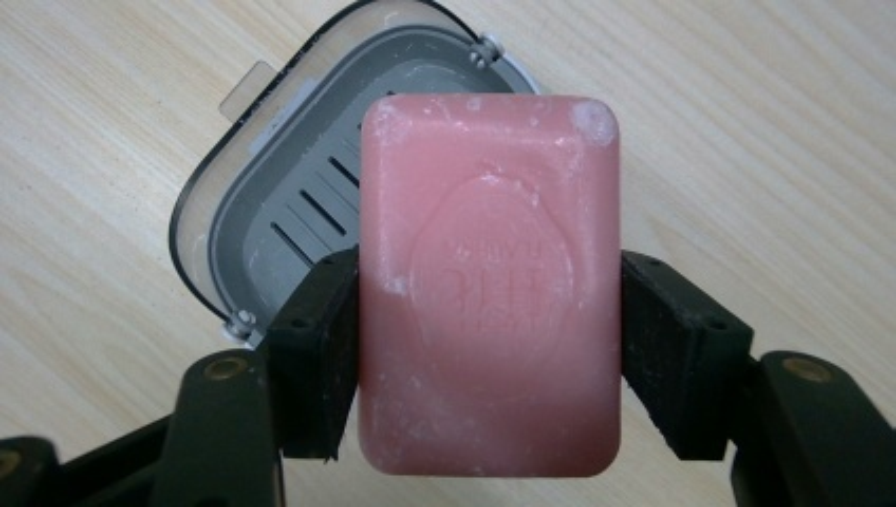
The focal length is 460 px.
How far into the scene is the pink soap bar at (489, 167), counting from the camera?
8.1 cm
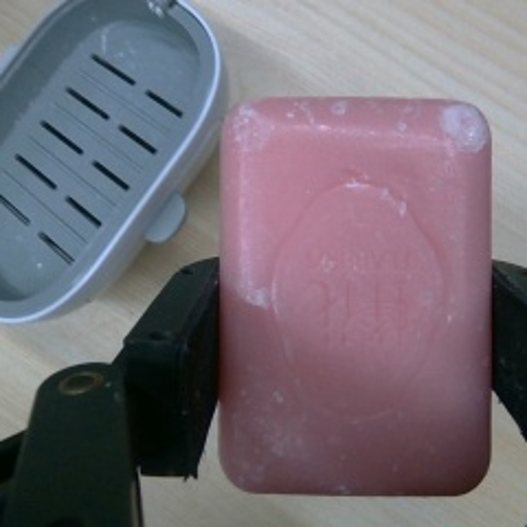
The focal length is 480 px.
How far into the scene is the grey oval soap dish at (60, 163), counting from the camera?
18.7 cm
